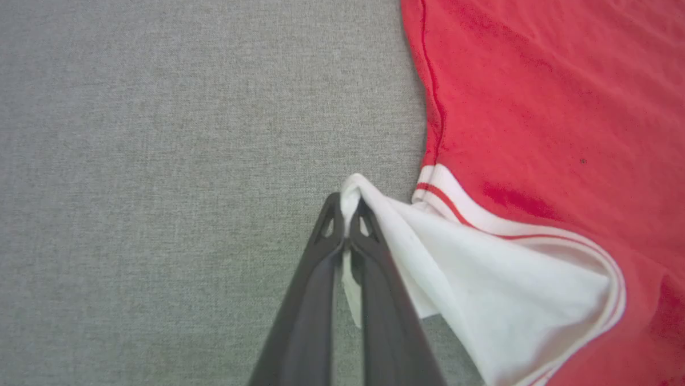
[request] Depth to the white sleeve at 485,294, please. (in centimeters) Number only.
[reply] 12.8
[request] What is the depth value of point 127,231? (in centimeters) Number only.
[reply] 13.4
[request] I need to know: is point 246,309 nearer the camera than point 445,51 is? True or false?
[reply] True
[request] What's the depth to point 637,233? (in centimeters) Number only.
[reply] 14.2
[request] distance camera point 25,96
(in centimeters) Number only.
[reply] 14.9
